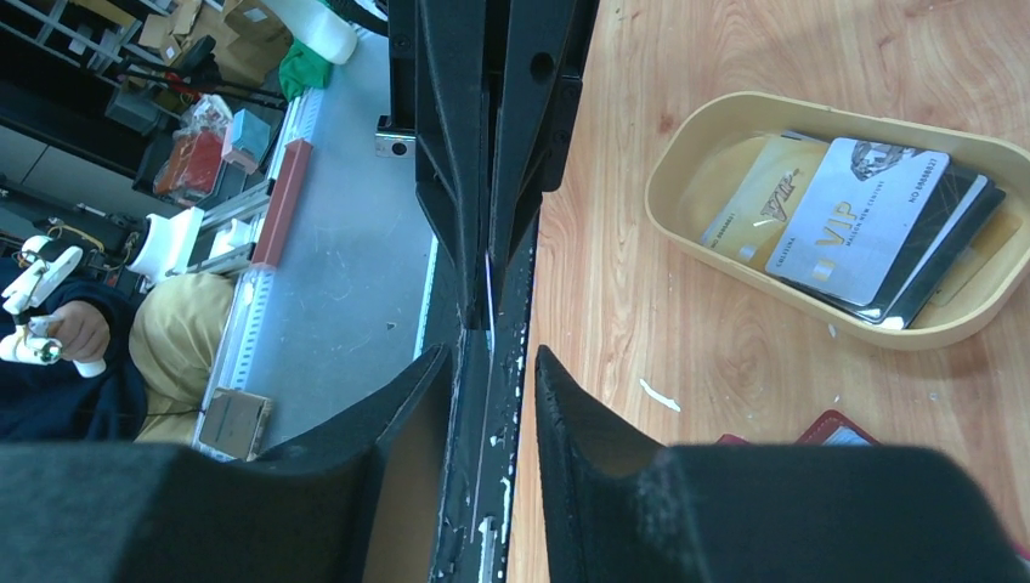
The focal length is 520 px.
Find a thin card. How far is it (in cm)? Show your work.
Location: (873, 181)
Edge pixels: (809, 187), (905, 239)
Size in the image = √((905 - 809)² + (239 - 187)²) = 109 px
True size ≈ 5.4 cm
Distance = focal length · true size / size in the image = 520 · 5.4 / 109 = 25.8 cm
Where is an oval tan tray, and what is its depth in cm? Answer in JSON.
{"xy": [741, 115], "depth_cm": 33.9}
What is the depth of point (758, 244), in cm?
30.5
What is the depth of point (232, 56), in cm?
306.8
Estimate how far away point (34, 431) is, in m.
0.862
